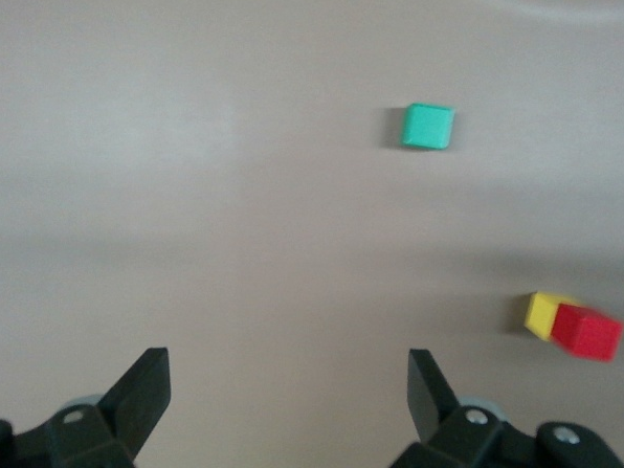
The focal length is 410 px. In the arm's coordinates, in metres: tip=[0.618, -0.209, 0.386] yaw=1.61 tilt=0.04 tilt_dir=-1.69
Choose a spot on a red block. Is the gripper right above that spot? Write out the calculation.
Red block: at (582, 331)
Where the gripper would land: (318, 242)
Gap right in the picture ~ 0.304 m
Gap up in the picture ~ -0.096 m
Picture right, in the arm's axes = (cos(yaw), sin(yaw)) = (cos(1.61), sin(1.61)) = (-0.039, 0.999)
Picture up, in the arm's axes = (-sin(yaw), cos(yaw)) = (-0.999, -0.039)
Move = gap right * picture right + gap up * picture up = 0.304 * (-0.039, 0.999) + (-0.096) * (-0.999, -0.039) = (0.084, 0.307) m
Target = tip + move = (0.618, -0.209) + (0.084, 0.307) = (0.702, 0.098) m
Length of the move = sqrt(0.084**2 + 0.307**2) = 0.318 m
Lined up (within 0.02 m)? 0.318 >= 0.02, so no
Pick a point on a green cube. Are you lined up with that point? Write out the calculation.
Green cube: at (427, 125)
Where the gripper would land: (318, 242)
Gap right in the picture ~ 0.134 m
Gap up in the picture ~ 0.147 m
Picture right, in the arm's axes = (cos(yaw), sin(yaw)) = (cos(1.61), sin(1.61)) = (-0.039, 0.999)
Picture up, in the arm's axes = (-sin(yaw), cos(yaw)) = (-0.999, -0.039)
Move = gap right * picture right + gap up * picture up = 0.134 * (-0.039, 0.999) + 0.147 * (-0.999, -0.039) = (-0.152, 0.128) m
Target = tip + move = (0.618, -0.209) + (-0.152, 0.128) = (0.466, -0.081) m
Length of the move = sqrt((-0.152)**2 + 0.128**2) = 0.199 m
Lined up (within 0.02 m)? 0.199 >= 0.02, so no
